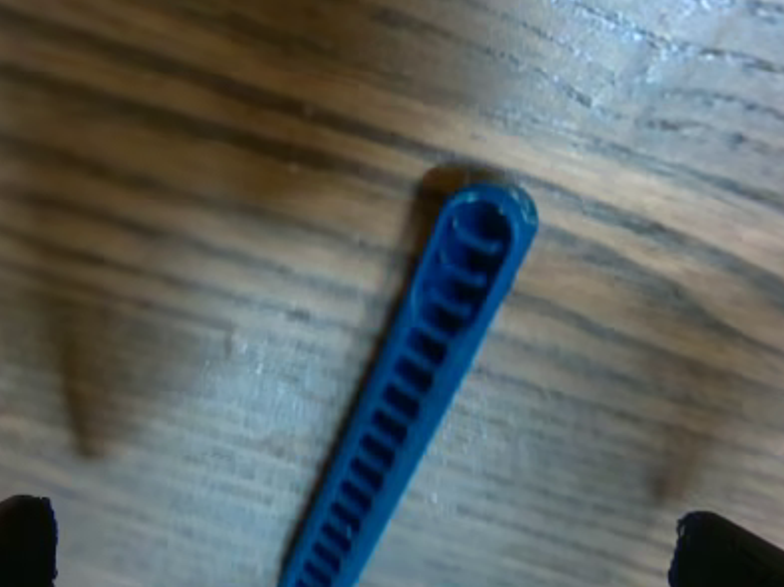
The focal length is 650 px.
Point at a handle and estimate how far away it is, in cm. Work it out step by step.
Position in the image: (409, 404)
Edge pixels: (353, 408), (427, 443)
Span in pixels = sqrt((427 - 353)^2 + (443 - 408)^2) = 82 px
Actual span ≈ 1.2 cm
Distance = focal length * actual span / span in pixels = 650 * 1.2 / 82 = 9.5 cm
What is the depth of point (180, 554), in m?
0.115
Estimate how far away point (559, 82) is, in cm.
7.7
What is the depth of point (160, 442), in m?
0.104
